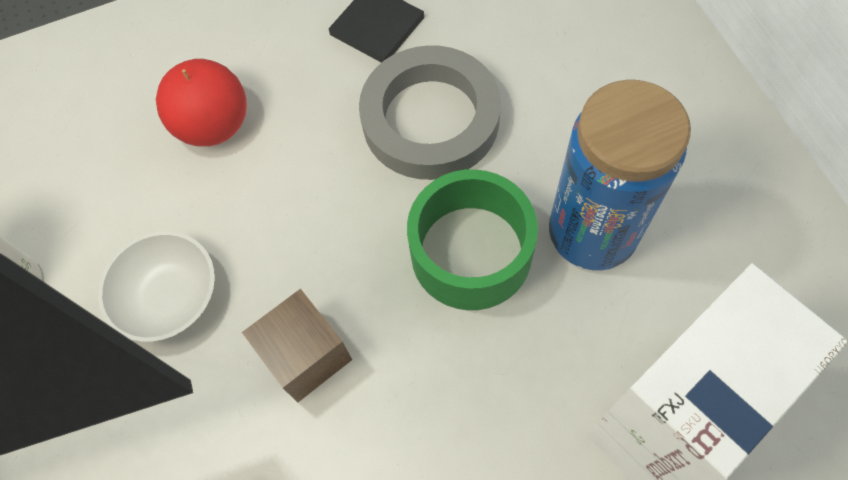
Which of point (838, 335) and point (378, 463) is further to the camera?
point (378, 463)

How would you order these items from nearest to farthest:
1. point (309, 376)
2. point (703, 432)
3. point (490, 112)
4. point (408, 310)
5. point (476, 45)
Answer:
1. point (703, 432)
2. point (309, 376)
3. point (408, 310)
4. point (490, 112)
5. point (476, 45)

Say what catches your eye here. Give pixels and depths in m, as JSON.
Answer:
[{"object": "jar", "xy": [617, 172], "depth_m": 0.416}]

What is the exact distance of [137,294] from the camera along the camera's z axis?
55.4cm

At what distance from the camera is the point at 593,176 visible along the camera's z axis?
43.1 centimetres

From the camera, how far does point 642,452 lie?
42.4cm

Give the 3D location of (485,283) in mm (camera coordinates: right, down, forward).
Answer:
(42, 30, 498)

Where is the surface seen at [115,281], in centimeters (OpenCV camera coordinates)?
(-23.0, 3.1, 54.5)

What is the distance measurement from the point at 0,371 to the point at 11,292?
75mm

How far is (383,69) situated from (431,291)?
19.4 cm

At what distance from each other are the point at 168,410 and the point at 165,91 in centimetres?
23.9

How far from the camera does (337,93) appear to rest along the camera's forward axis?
0.62m

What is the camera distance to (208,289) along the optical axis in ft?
1.76

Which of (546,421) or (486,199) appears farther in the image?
(486,199)

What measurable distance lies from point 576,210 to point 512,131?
0.14 m

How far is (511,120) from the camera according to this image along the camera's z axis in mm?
605

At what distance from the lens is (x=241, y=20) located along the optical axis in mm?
661

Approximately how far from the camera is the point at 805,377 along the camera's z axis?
0.36 meters
